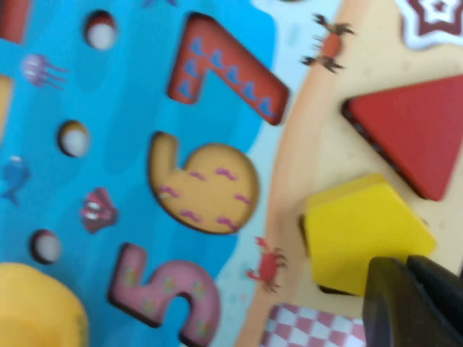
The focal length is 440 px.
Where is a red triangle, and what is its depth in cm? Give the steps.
Pixel: (414, 121)
Edges: (403, 86), (425, 197)
Size in the image = √((425 - 403)² + (197 - 86)²) = 113 px
Physical size ≈ 3.1 cm
Distance = focal length · physical size / size in the image = 440 · 3.1 / 113 = 12.1 cm
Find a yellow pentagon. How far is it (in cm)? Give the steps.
Pixel: (359, 220)
Edges: (311, 261), (405, 203)
Size in the image = √((405 - 311)² + (261 - 203)²) = 110 px
Physical size ≈ 3.0 cm
Distance = focal length · physical size / size in the image = 440 · 3.0 / 110 = 12.0 cm
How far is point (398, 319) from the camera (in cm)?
8.7
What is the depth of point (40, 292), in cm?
13.5
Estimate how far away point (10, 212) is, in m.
0.15
